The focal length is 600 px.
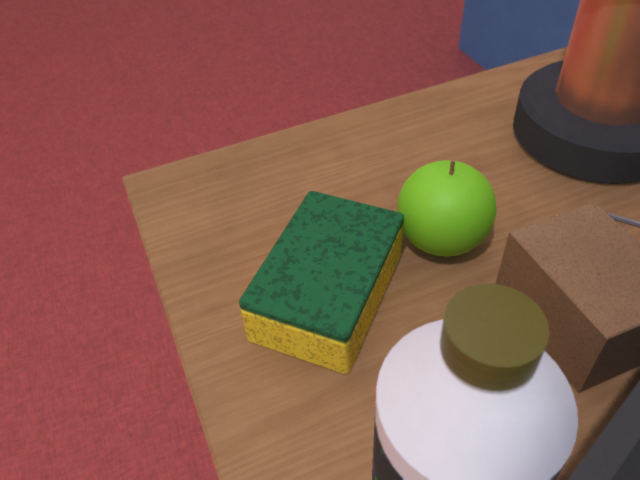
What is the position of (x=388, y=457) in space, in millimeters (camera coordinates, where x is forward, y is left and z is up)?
(206, -24, -75)

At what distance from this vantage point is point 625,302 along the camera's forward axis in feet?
0.954

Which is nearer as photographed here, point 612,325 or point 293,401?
point 612,325

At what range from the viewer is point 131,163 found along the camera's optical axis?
1.687 meters

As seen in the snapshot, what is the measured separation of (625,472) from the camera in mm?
282

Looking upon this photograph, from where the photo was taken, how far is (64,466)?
1.080m

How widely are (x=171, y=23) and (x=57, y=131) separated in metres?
0.717

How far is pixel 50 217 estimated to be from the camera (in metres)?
1.545

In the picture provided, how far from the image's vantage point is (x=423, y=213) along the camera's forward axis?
35.1cm

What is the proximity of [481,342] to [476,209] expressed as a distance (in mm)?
189

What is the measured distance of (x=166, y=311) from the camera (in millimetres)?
365

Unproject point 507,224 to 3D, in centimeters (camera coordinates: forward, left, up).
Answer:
(40.2, -12.7, 1.0)

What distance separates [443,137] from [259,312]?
0.235 m

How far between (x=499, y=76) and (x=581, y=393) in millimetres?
314

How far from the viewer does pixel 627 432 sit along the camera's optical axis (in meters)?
0.174

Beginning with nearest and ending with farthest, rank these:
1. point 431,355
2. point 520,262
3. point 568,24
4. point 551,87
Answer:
point 431,355 < point 520,262 < point 551,87 < point 568,24

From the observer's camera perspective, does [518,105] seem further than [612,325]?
Yes
